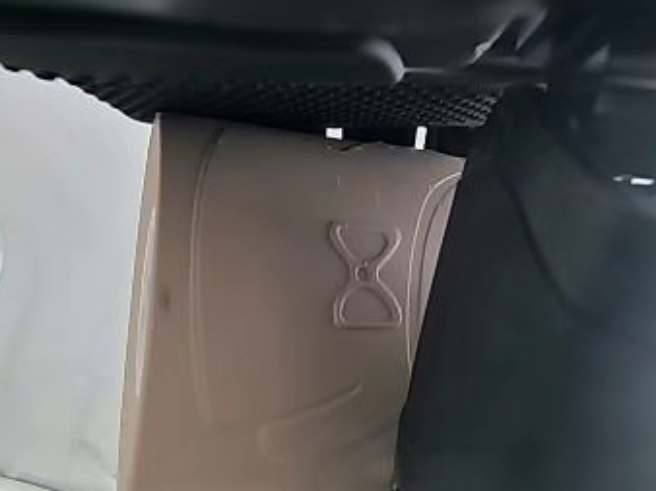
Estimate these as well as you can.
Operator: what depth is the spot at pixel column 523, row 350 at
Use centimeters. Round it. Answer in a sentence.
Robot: The z-distance from the camera to the spot at pixel column 523, row 350 is 6 cm.
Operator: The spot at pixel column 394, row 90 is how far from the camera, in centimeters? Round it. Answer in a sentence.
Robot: The depth of the spot at pixel column 394, row 90 is 7 cm.
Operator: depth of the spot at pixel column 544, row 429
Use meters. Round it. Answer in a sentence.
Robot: The depth of the spot at pixel column 544, row 429 is 0.06 m.
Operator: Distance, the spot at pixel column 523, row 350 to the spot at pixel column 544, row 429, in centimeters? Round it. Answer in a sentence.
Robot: The actual distance between the spot at pixel column 523, row 350 and the spot at pixel column 544, row 429 is close to 1 cm.
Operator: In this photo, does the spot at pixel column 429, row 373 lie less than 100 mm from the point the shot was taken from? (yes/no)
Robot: Yes.
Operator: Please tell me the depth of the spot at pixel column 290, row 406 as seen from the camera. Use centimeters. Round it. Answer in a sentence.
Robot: From the viewpoint of this photo, the spot at pixel column 290, row 406 is 8 cm away.
